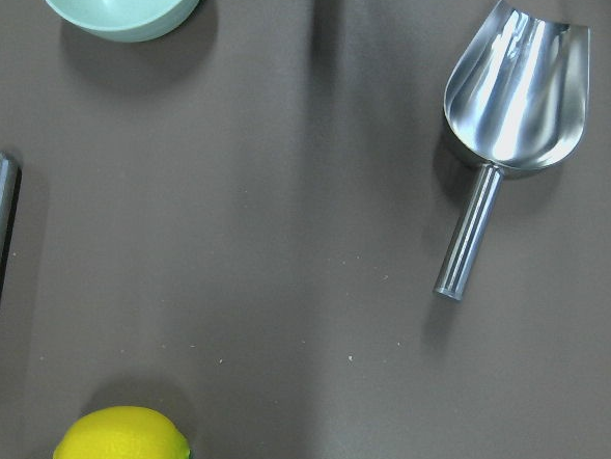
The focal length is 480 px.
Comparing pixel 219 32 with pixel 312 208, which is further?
pixel 219 32

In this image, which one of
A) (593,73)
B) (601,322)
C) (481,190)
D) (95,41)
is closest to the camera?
(481,190)

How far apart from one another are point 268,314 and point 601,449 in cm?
25.2

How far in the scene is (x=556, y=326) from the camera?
0.348 m

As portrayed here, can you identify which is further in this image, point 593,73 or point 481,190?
point 593,73

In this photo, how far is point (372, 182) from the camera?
1.215 feet

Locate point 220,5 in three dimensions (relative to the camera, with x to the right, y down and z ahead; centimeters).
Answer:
(-7.1, -18.6, 39.9)

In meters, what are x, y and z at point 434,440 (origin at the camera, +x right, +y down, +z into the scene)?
(0.092, 0.151, 0.342)

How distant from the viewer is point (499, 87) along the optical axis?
13.83 inches

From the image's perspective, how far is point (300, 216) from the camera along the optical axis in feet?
1.215

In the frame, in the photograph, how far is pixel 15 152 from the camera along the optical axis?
0.393m

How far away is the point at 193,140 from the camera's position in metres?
0.384

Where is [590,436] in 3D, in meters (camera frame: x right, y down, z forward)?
(0.200, 0.145, 0.336)

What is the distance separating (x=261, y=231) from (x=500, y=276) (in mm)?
181

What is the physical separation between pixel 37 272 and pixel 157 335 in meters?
0.111

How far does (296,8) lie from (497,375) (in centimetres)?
32.4

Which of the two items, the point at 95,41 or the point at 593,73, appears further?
the point at 95,41

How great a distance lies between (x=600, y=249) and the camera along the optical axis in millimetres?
353

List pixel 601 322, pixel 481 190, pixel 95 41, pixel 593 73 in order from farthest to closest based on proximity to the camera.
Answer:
1. pixel 95 41
2. pixel 593 73
3. pixel 601 322
4. pixel 481 190

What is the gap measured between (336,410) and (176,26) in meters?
0.318

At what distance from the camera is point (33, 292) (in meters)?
0.376

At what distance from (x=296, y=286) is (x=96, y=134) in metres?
0.205

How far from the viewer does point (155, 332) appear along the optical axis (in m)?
0.365
